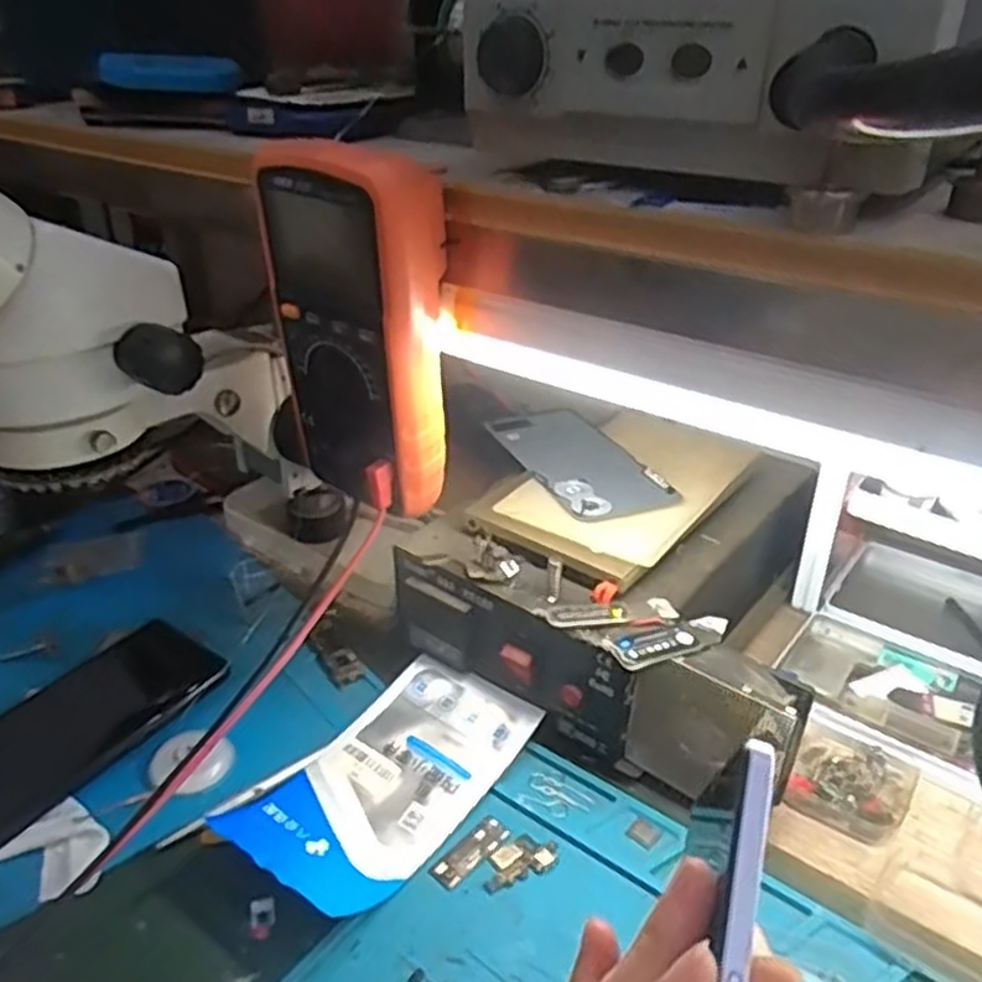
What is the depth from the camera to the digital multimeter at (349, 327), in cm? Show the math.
Edge pixels: (352, 144), (349, 496)
Real span across the view ≈ 17.3 cm
Span in the image = √((352 − 349)² + (496 − 144)²) = 352 px
Focal length ≈ 840 px
Distance = focal length × real span / span in the image = 840 × 17.3 / 352 = 41.3 cm
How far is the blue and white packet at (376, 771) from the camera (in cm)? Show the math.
Edge pixels: (275, 878), (513, 695)
Real span across the view ≈ 16.0 cm
Span in the image = √((513 − 275)² + (878 − 695)²) = 300 px
Distance = focal length × real span / span in the image = 840 × 16.0 / 300 = 44.8 cm
